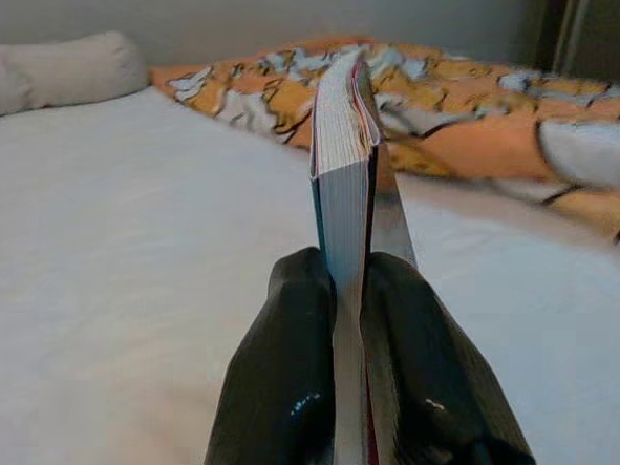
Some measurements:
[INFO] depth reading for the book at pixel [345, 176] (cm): 8.9
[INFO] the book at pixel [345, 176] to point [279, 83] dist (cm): 66.0
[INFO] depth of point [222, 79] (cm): 86.4
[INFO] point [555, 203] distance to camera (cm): 40.0
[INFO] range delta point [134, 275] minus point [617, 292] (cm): 8.4
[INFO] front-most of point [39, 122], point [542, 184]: point [542, 184]
